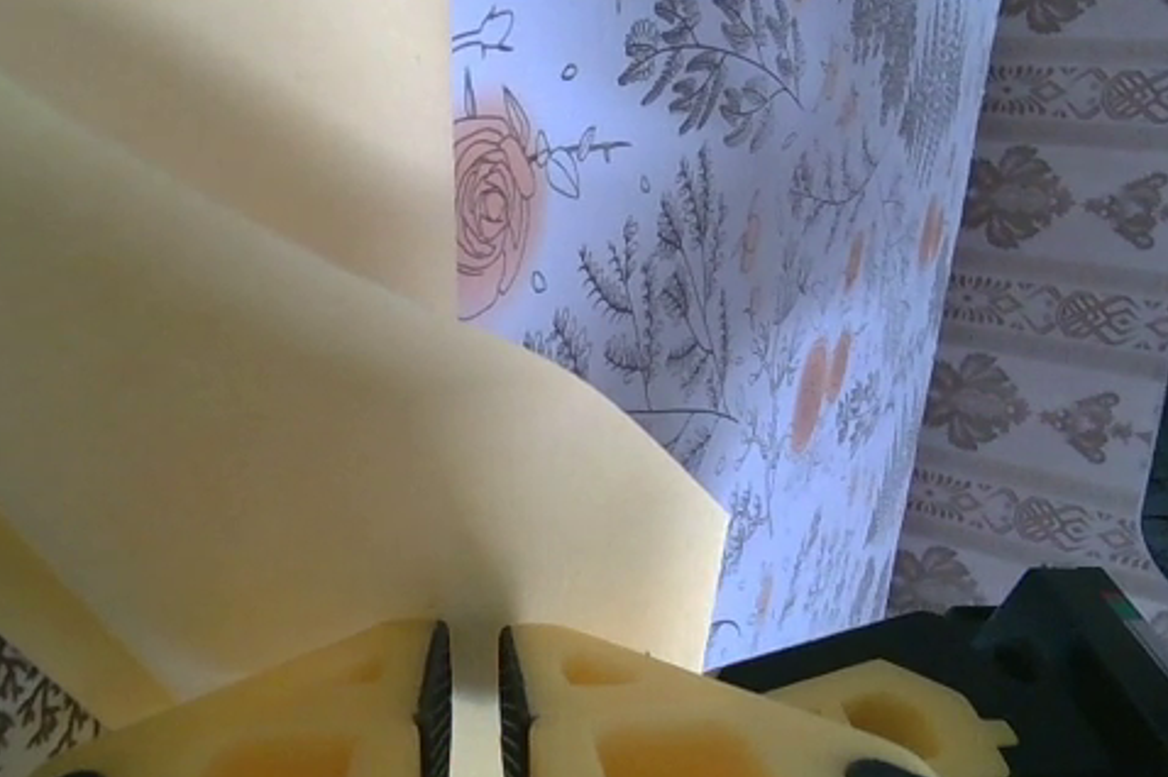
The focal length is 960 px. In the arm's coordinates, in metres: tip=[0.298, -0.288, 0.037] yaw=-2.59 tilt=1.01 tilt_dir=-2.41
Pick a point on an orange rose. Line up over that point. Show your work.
Orange rose: at (494, 174)
Spot straight below the gripper: (387, 630)
Error right in the image: about 0.039 m
Error up in the image: about 0.042 m
Image right, in the arm's axes = (cos(yaw), sin(yaw)) = (cos(-2.59), sin(-2.59)) = (-0.852, -0.524)
Image up, in the arm's axes = (-sin(yaw), cos(yaw)) = (0.524, -0.852)
Move = error right * image right + error up * image up = 0.039 * (-0.852, -0.524) + 0.042 * (0.524, -0.852) = (-0.011, -0.056) m
New position = tip + move = (0.298, -0.288) + (-0.011, -0.056) = (0.287, -0.344) m
Length of the move = sqrt((-0.011)^2 + (-0.056)^2) = 0.057 m
Lined up before the move (within 0.02 m)? 0.057 >= 0.02, so no
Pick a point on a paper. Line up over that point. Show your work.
Paper: at (208, 455)
Spot straight below the gripper: (387, 630)
Error right in the image: about -0.015 m
Error up in the image: about 0.025 m
Image right, in the arm's axes = (cos(yaw), sin(yaw)) = (cos(-2.59), sin(-2.59)) = (-0.852, -0.524)
Image up, in the arm's axes = (-sin(yaw), cos(yaw)) = (0.524, -0.852)
Move = error right * image right + error up * image up = -0.015 * (-0.852, -0.524) + 0.025 * (0.524, -0.852) = (0.026, -0.013) m
New position = tip + move = (0.298, -0.288) + (0.026, -0.013) = (0.324, -0.301) m
Length of the move = sqrt(0.026^2 + (-0.013)^2) = 0.029 m
Lined up before the move (within 0.02 m)? 0.029 >= 0.02, so no
